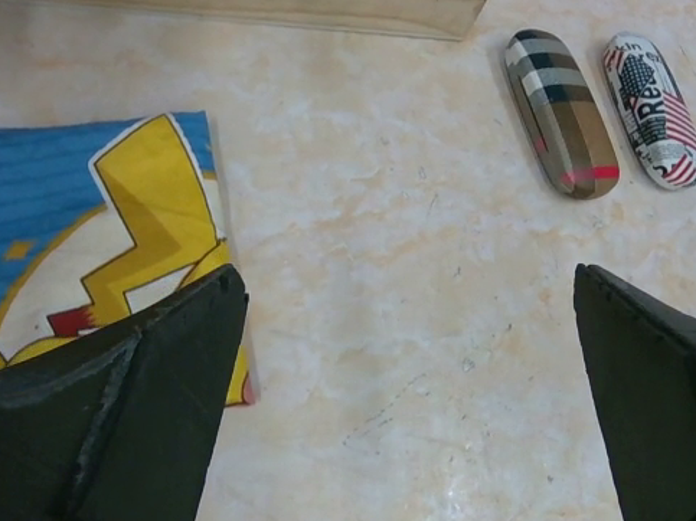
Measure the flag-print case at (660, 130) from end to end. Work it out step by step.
True size ≈ 15.3 cm
Opposite edges: (621, 34), (683, 186)
Apparent size = √((683 - 621)² + (186 - 34)²) = 164 px
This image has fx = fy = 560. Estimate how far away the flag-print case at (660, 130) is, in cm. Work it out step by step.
Distance = focal length × true size / apparent size = 560 × 15.3 / 164 = 52.2 cm
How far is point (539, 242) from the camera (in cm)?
44.0
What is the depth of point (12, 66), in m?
0.368
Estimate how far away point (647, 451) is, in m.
0.103
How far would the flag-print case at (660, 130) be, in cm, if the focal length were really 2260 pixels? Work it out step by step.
Distance = focal length × true size / apparent size = 2260 × 15.3 / 164 = 210.8 cm
